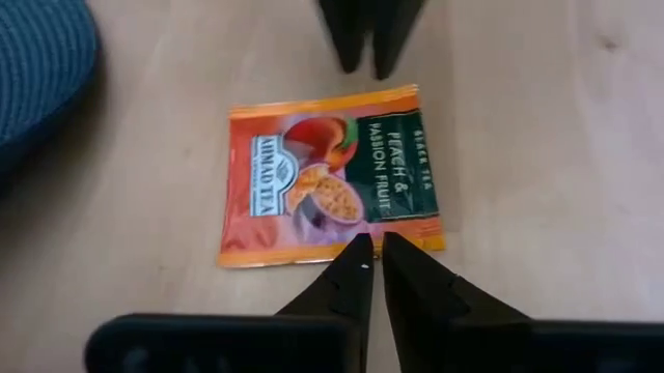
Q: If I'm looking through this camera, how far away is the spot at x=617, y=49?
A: It's about 14.0 centimetres away.
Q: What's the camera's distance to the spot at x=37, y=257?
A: It's 12.3 centimetres away.
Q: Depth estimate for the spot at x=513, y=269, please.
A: 10.9 centimetres.
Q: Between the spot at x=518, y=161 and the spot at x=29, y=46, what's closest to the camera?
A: The spot at x=518, y=161 is nearer the lens.
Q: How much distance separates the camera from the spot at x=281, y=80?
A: Somewhere near 14.7 centimetres.
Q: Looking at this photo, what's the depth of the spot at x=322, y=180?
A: Its depth is about 12.7 centimetres.
